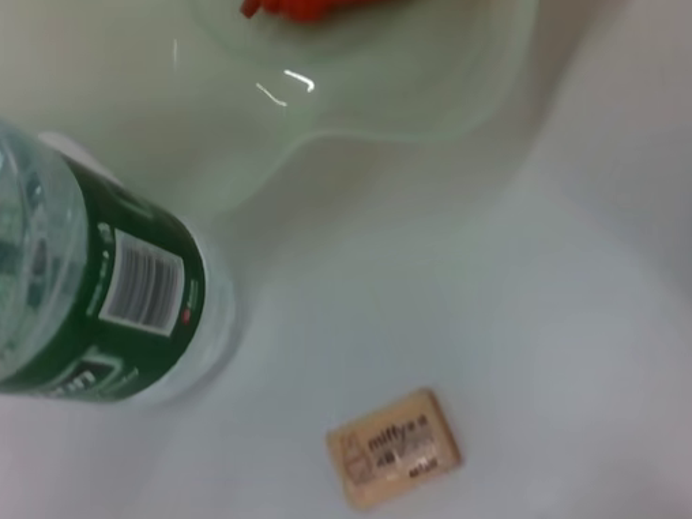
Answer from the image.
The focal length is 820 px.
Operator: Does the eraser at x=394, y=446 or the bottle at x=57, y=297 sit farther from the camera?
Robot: the eraser
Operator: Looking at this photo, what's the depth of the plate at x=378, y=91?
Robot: approx. 25.6 centimetres
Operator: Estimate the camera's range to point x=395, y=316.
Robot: approx. 23.9 centimetres
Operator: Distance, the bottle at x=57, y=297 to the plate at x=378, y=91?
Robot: approx. 12.3 centimetres
